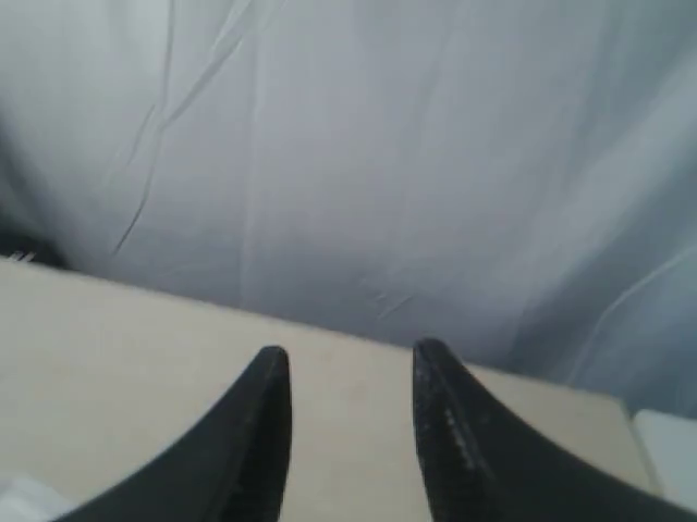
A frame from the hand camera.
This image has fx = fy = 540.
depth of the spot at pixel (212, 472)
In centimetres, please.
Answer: 7 centimetres
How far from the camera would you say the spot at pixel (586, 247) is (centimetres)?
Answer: 79 centimetres
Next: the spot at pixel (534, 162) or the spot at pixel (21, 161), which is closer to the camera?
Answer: the spot at pixel (534, 162)
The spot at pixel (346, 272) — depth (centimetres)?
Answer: 89 centimetres
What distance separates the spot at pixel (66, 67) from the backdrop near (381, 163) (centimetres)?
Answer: 49 centimetres
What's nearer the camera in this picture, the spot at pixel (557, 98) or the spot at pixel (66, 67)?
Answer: the spot at pixel (557, 98)
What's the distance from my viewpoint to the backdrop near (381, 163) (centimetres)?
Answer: 78 centimetres
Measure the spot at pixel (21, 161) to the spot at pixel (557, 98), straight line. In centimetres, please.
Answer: 86 centimetres
